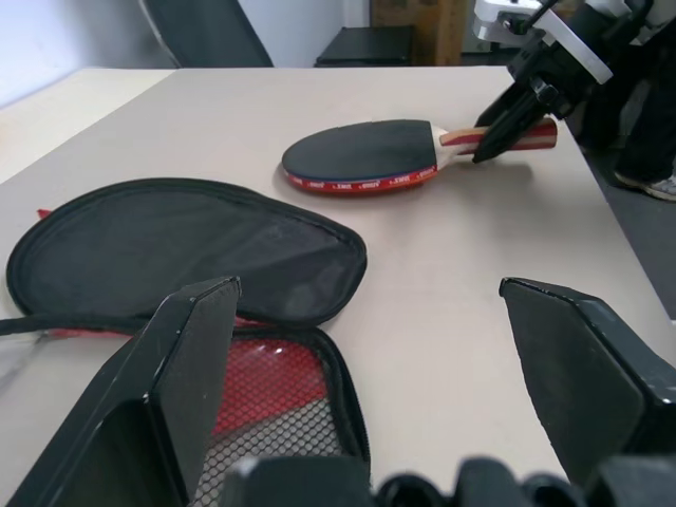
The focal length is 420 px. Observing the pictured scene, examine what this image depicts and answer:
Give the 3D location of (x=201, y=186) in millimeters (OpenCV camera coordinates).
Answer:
(-128, -65, 393)

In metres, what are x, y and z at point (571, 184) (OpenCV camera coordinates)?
(0.213, -0.064, 0.371)

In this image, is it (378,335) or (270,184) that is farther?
(270,184)

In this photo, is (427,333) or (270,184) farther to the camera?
(270,184)

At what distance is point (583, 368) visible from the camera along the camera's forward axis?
70 millimetres

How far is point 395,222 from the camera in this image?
352 mm

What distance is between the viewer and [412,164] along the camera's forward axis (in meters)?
0.375

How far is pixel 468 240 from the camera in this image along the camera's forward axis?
12.90 inches

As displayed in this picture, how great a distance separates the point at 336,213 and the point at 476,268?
0.424 ft

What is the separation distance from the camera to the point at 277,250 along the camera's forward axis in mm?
318

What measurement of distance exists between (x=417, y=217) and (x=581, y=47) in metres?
0.172

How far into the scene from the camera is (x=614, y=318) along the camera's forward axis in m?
0.071

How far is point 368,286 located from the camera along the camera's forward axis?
0.298m

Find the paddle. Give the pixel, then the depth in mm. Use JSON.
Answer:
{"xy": [363, 155], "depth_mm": 401}

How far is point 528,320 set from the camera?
0.091 metres

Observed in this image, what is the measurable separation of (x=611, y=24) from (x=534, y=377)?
12.90 inches

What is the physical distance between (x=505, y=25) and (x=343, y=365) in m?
0.280

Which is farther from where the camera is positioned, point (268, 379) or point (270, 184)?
point (270, 184)
